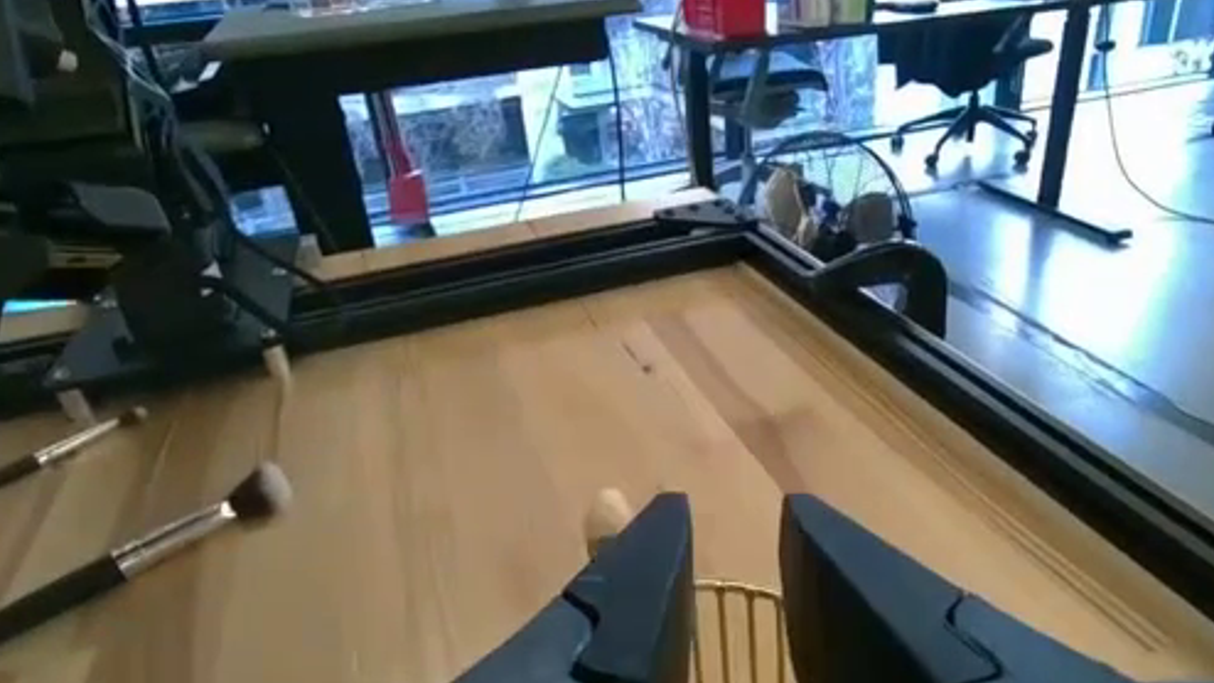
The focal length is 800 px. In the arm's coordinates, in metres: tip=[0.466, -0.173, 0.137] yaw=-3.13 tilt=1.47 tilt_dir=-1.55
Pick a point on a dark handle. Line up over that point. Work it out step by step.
Dark handle: pixel (97, 578)
Where the gripper would land: below the picture
Gap right in the picture ~ -0.250 m
Gap up in the picture ~ 0.158 m
Picture right, in the arm's axes = (cos(yaw), sin(yaw)) = (cos(-3.13), sin(-3.13)) = (-1.000, -0.012)
Picture up, in the arm's axes = (-sin(yaw), cos(yaw)) = (0.012, -1.000)
Move = gap right * picture right + gap up * picture up = -0.250 * (-1.000, -0.012) + 0.158 * (0.012, -1.000) = (0.252, -0.155) m
Target = tip + move = (0.466, -0.173) + (0.252, -0.155) = (0.718, -0.328) m
Distance to move = sqrt(0.252**2 + (-0.155)**2) = 0.296 m
Lined up before the move (within 0.02 m)? 0.296 >= 0.02, so no
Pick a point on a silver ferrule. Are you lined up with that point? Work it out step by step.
Silver ferrule: pixel (183, 531)
Where the gripper would land: below the picture
Gap right in the picture ~ -0.231 m
Gap up in the picture ~ 0.187 m
Picture right, in the arm's axes = (cos(yaw), sin(yaw)) = (cos(-3.13), sin(-3.13)) = (-1.000, -0.012)
Picture up, in the arm's axes = (-sin(yaw), cos(yaw)) = (0.012, -1.000)
Move = gap right * picture right + gap up * picture up = -0.231 * (-1.000, -0.012) + 0.187 * (0.012, -1.000) = (0.233, -0.184) m
Target = tip + move = (0.466, -0.173) + (0.233, -0.184) = (0.699, -0.357) m
Distance to move = sqrt(0.233**2 + (-0.184)**2) = 0.297 m
Lined up (within 0.02 m)? 0.297 >= 0.02, so no
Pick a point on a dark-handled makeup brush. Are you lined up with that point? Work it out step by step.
Dark-handled makeup brush: pixel (259, 497)
Where the gripper would land: below the picture
Gap right in the picture ~ -0.204 m
Gap up in the picture ~ 0.202 m
Picture right, in the arm's axes = (cos(yaw), sin(yaw)) = (cos(-3.13), sin(-3.13)) = (-1.000, -0.012)
Picture up, in the arm's axes = (-sin(yaw), cos(yaw)) = (0.012, -1.000)
Move = gap right * picture right + gap up * picture up = -0.204 * (-1.000, -0.012) + 0.202 * (0.012, -1.000) = (0.206, -0.200) m
Target = tip + move = (0.466, -0.173) + (0.206, -0.200) = (0.672, -0.373) m
Distance to move = sqrt(0.206**2 + (-0.200)**2) = 0.287 m
Lined up (within 0.02 m)? 0.287 >= 0.02, so no
